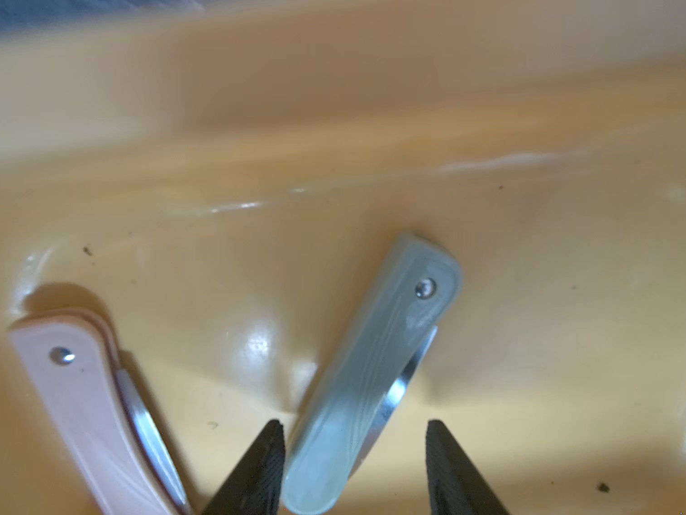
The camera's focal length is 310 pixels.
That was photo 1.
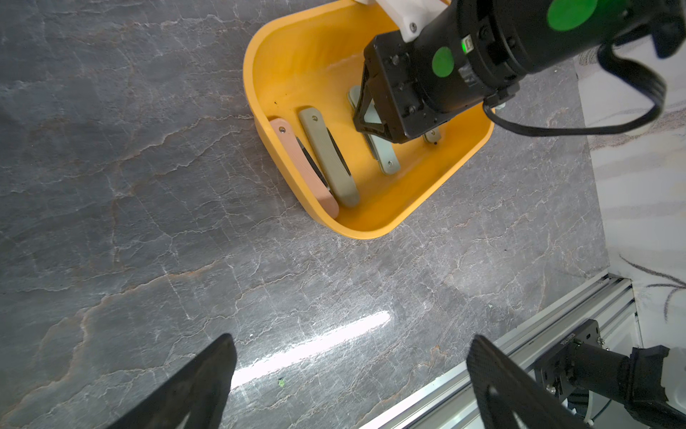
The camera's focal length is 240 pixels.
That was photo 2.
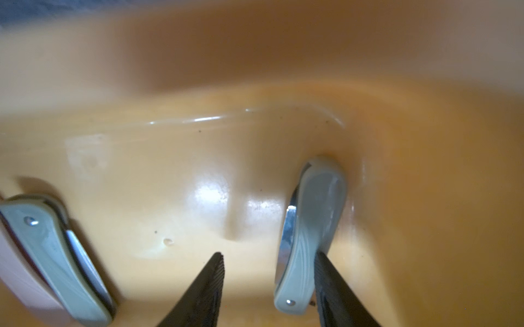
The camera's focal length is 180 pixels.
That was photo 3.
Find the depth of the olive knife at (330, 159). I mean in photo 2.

9.2 inches

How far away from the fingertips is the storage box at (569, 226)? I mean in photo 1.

3.5 inches

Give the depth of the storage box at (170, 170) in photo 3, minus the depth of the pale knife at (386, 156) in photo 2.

-7.1 inches

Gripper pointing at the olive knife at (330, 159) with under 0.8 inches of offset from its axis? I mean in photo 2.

no

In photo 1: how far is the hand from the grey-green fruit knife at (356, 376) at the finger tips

0.7 inches

